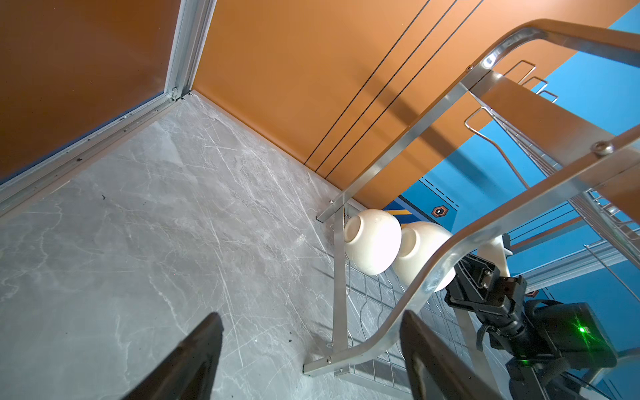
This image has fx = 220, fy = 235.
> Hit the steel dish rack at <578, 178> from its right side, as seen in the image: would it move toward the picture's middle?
Yes.
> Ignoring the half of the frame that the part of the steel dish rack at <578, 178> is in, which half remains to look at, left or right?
Left.
